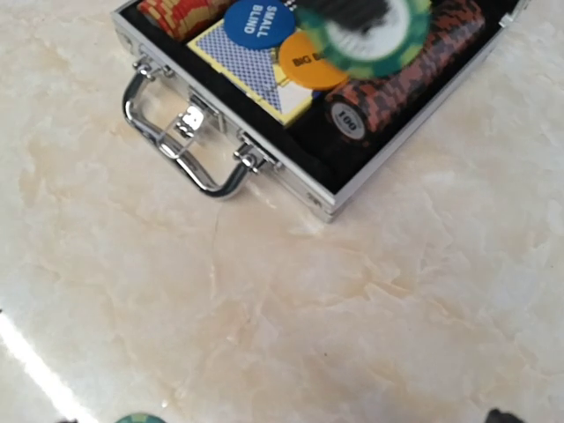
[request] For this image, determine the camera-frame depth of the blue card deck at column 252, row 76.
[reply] approximately 27.6 centimeters
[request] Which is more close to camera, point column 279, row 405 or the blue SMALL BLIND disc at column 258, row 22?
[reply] point column 279, row 405
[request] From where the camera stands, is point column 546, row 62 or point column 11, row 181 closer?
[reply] point column 11, row 181
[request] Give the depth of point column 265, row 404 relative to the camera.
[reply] approximately 23.1 centimeters
